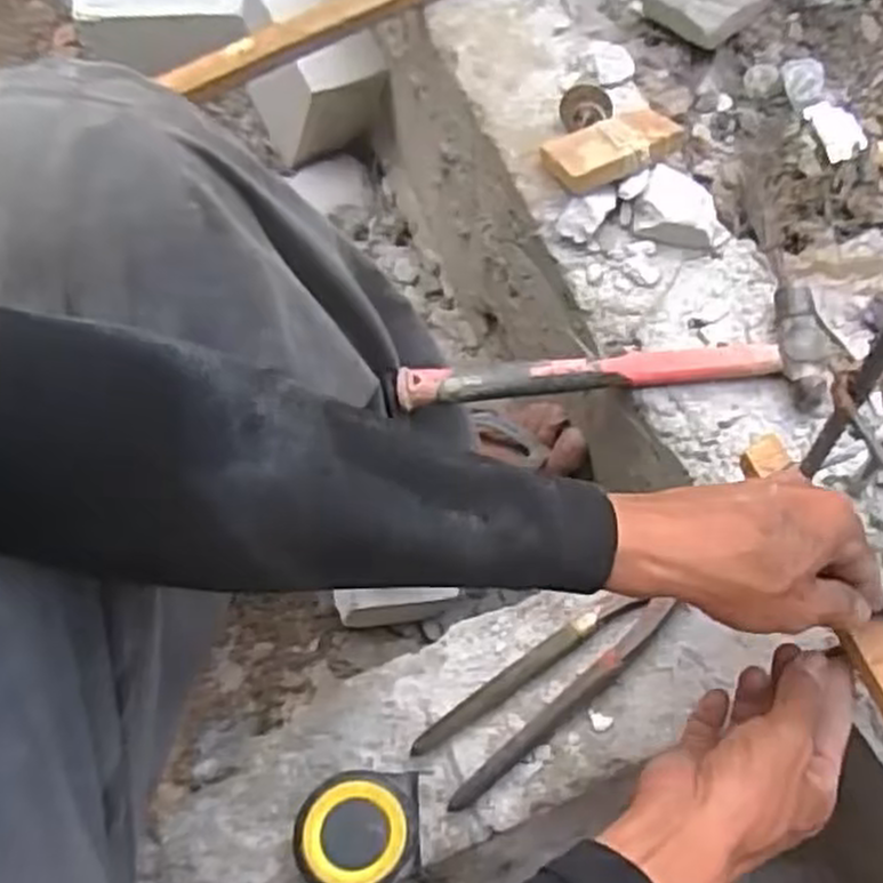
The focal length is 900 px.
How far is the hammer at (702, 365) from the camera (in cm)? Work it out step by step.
Opposite edges: (398, 371), (846, 363)
Actual size across the view: about 33.6 cm
Size in pixels = sqrt((846 - 398)^2 + (371 - 363)^2) = 448 px
Depth = focal length * actual size / size in pixels = 900 * 33.6 / 448 = 67.5 cm
